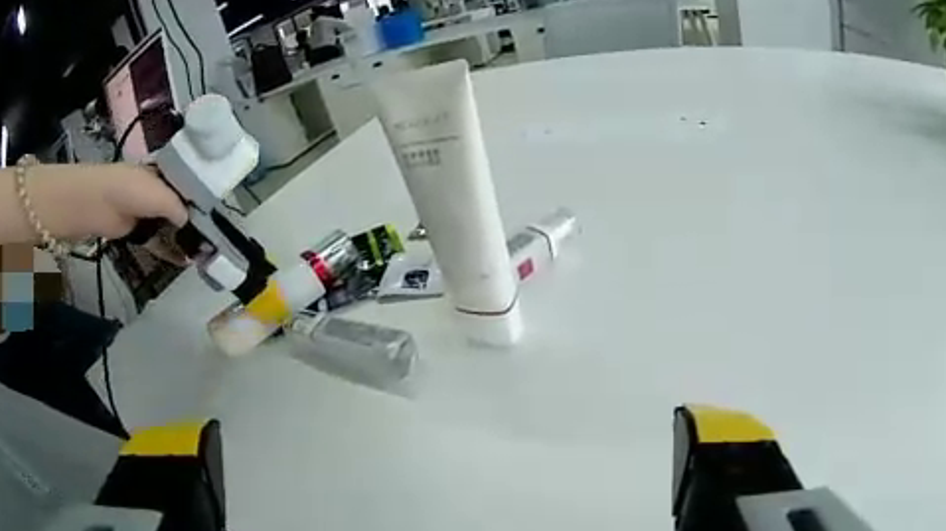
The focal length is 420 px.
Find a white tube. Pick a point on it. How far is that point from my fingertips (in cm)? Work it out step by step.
Where the fingertips would meet: pixel (481, 404), depth ≈ 12.8 cm
White tube: pixel (431, 119), depth ≈ 20.7 cm
Forward = object depth − fingertip depth = 20.7 − 12.8 = 7.9 cm
Right of the fingertips ≈ -1.9 cm
Down from the fingertips ≈ -11.5 cm
Distance = √(forward² + right² + down²) = √(7.9² + (-1.9)² + (-11.5)²) = 14.1 cm
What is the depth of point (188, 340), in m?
0.393
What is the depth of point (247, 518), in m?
0.199
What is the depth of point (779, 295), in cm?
22.2
